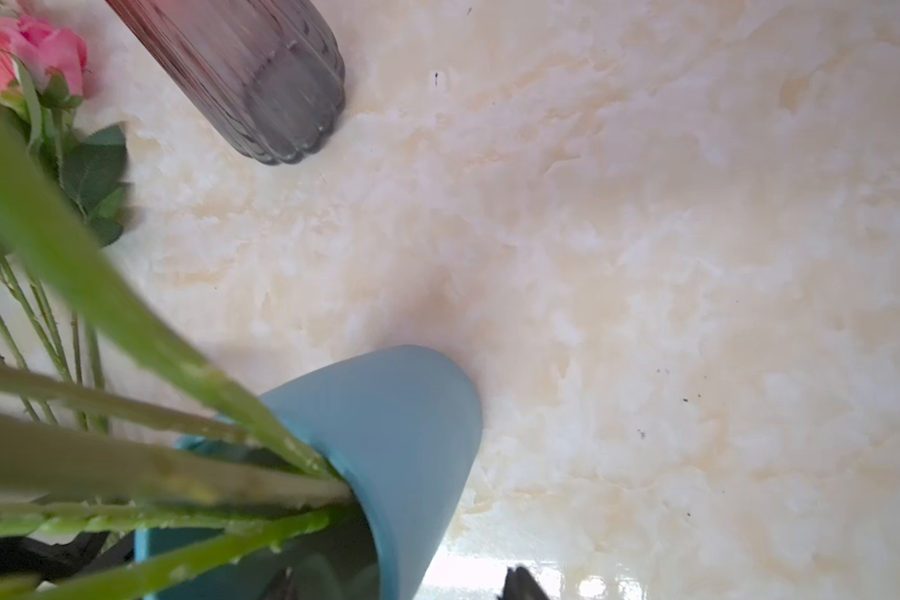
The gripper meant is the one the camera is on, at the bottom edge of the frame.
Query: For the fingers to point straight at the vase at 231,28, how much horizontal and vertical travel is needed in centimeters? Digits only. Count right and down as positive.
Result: (-8.1, -12.3)
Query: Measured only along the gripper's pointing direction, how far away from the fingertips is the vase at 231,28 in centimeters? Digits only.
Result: 20.4
